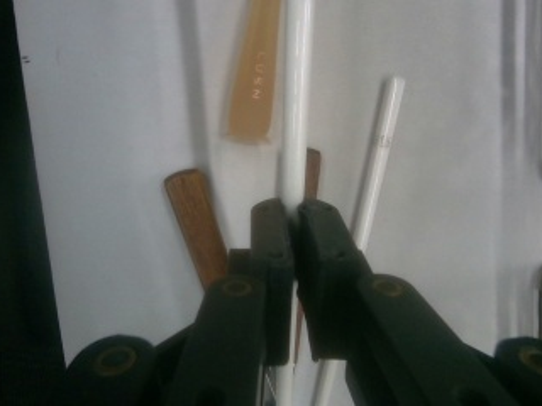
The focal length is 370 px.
<question>Can you tell how far pixel (373, 261) is from the camera? Report lengths in millimeters. Roughly is fine.</question>
<answer>roughly 183 millimeters</answer>
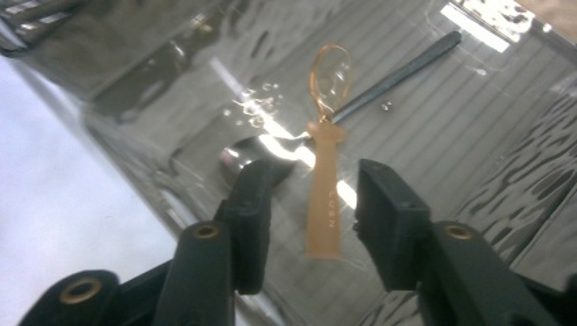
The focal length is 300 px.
<question>Can you tell how far the metal spoon seen at (270, 150) is from the camera? Report lengths in millimeters. Roughly is fine.</question>
<answer>roughly 180 millimeters</answer>
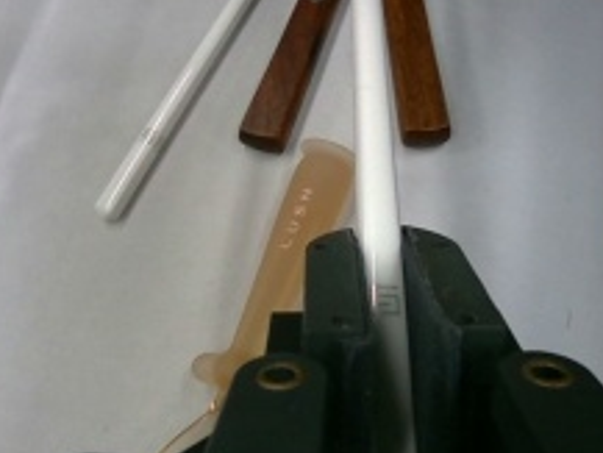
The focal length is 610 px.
<question>Can you tell how far pixel (293, 237) is from the camera? Report lengths in millimeters. Roughly is fine.</question>
<answer>roughly 178 millimeters</answer>
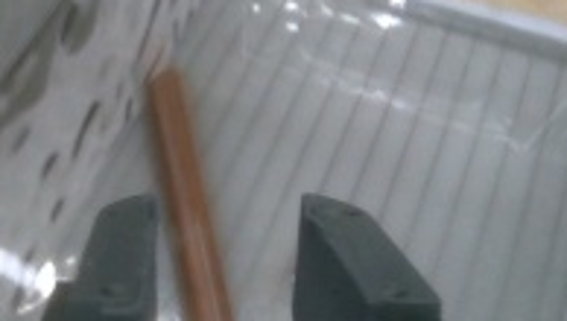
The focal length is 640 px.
<question>Can you tell how far the wooden-handled utensil seen at (191, 217) is from the camera? Report lengths in millimeters. Roughly is fine.</question>
<answer>roughly 192 millimeters</answer>
